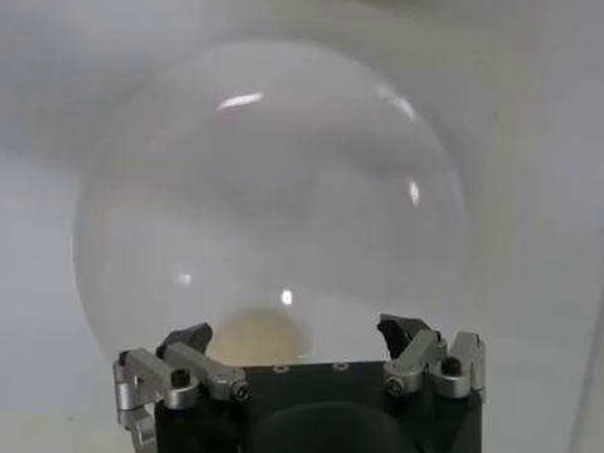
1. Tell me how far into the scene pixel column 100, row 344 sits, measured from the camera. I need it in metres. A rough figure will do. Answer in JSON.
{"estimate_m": 0.32}
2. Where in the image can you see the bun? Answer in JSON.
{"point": [259, 334]}
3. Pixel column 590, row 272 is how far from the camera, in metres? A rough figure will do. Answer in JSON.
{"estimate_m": 0.42}
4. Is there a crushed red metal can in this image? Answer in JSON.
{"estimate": false}
